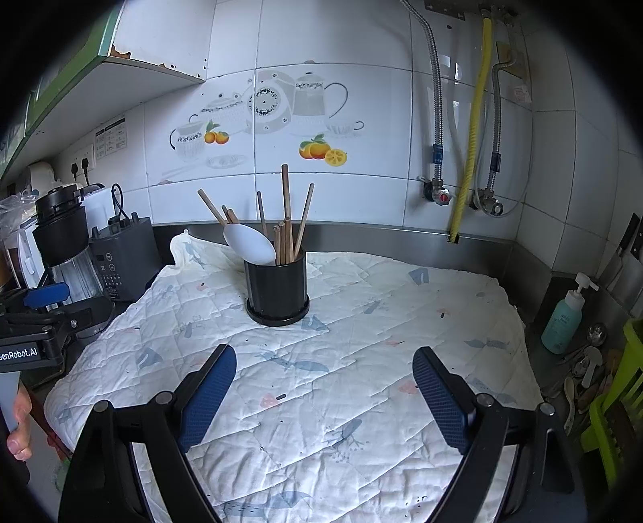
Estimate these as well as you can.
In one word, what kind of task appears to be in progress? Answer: Manipulation
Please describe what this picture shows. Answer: The picture shows a kitchen counter covered with a quilted, patterned cloth on which a dark utensil holder stands, with gripper jaws in the foreground and a tiled wall behind.
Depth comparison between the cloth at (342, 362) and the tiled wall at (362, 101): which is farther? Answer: tiled wall
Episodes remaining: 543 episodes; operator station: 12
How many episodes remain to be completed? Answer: There are 543 episodes remaining.
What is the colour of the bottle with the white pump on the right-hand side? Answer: The bottle is turquoise.
